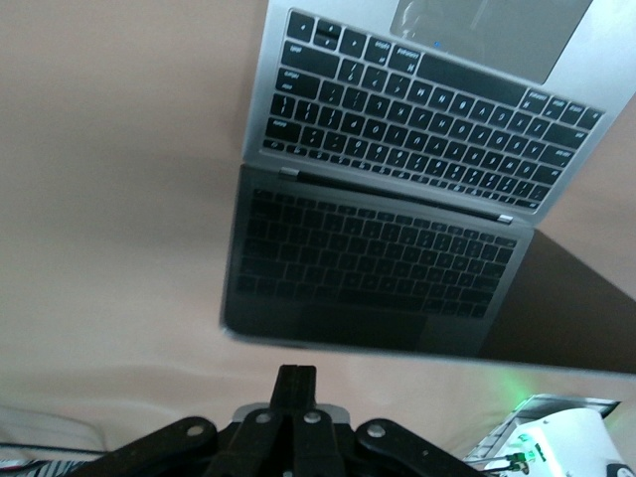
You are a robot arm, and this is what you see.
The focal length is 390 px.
nearest pick (pixel x=217, y=238, pixel x=579, y=416) = pixel x=217, y=238
nearest pick (pixel x=219, y=386, pixel x=256, y=295) = pixel x=256, y=295
nearest pick (pixel x=3, y=228, pixel x=207, y=54) = pixel x=207, y=54
true distance pixel x=564, y=314 to pixel x=207, y=54 (centimeters) = 29.3
pixel x=564, y=314 z distance from camera (centimeters) = 23.7
pixel x=579, y=416 ↔ pixel x=256, y=295 distance (centimeters) = 69.9
